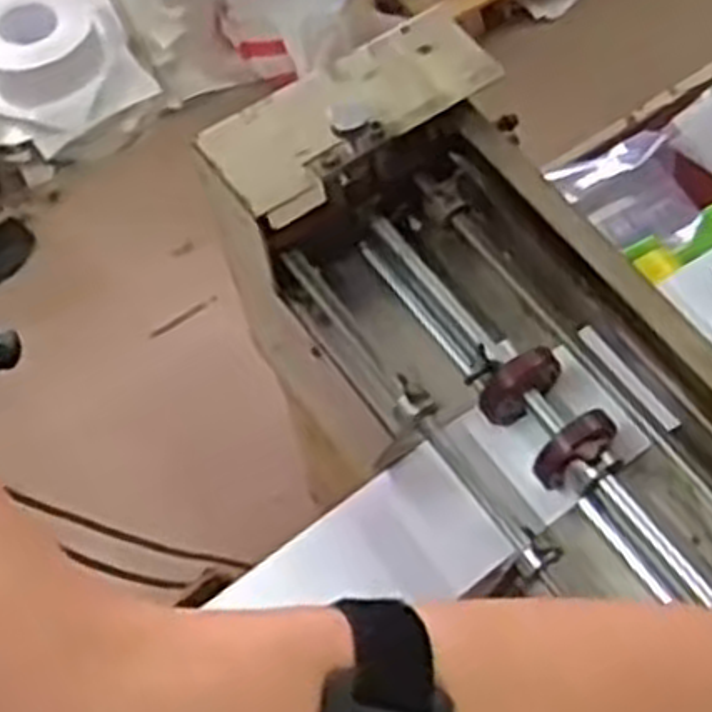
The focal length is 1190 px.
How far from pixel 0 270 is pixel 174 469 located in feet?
1.195

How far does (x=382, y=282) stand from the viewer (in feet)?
2.217

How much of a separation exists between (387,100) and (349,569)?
0.248 m

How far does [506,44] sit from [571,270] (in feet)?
4.534

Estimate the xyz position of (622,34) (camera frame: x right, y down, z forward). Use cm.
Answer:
(42.5, -51.6, 183.3)

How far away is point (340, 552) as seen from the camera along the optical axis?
61.5cm

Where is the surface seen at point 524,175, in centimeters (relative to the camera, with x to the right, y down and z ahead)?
(9.1, -9.7, 63.2)

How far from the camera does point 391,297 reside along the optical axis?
2.210 ft

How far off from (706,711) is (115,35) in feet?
5.260

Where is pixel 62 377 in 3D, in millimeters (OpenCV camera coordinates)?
(-404, 25, 1768)

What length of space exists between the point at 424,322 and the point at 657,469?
0.153 m

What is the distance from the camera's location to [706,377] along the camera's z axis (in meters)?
0.568

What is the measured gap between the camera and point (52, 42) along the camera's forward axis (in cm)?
166.4

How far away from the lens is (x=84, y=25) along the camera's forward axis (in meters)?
1.678

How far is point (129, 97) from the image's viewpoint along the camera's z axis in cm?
177.6

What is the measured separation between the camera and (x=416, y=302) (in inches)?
26.35

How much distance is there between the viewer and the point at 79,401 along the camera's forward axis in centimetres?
177.1

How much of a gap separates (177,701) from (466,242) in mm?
405
